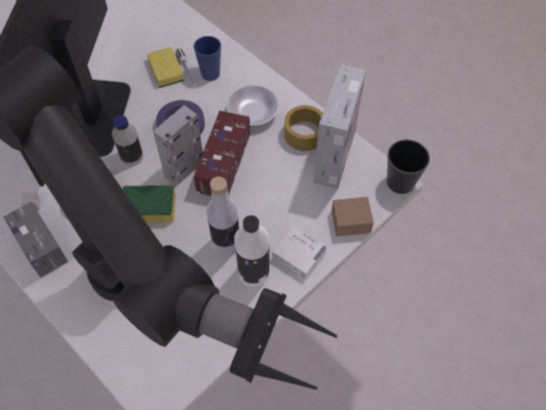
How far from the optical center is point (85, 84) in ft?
4.708

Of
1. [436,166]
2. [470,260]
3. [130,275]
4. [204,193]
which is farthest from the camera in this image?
[436,166]

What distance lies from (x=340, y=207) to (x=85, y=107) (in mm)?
617

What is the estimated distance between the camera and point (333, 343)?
6.768ft

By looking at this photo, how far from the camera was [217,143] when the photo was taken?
4.689ft

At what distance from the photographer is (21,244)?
129.7cm

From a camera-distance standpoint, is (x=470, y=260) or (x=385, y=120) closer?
(x=470, y=260)

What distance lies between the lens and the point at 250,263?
1.235m

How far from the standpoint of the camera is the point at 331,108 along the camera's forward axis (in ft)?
4.245

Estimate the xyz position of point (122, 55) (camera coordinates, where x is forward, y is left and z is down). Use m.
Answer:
(1.653, 0.381, -0.377)

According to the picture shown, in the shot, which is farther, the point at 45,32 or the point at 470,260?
the point at 470,260

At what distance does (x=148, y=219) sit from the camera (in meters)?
1.389

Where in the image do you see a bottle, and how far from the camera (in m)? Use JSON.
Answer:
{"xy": [127, 142], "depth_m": 1.402}

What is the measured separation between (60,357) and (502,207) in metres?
1.572

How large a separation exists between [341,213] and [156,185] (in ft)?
1.314

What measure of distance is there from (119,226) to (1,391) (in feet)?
4.412

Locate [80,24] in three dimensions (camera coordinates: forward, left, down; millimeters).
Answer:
(1439, 424, -397)

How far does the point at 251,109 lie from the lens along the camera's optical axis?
1558 millimetres
